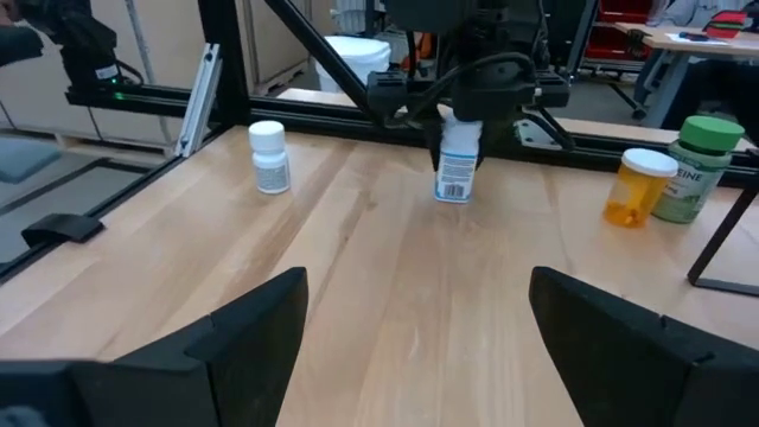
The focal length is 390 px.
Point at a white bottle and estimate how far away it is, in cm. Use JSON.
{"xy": [265, 131], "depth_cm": 36.5}
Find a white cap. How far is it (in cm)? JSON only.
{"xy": [652, 164], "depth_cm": 34.2}
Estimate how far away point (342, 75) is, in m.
0.474
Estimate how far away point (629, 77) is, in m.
3.533
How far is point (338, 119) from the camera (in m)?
0.526
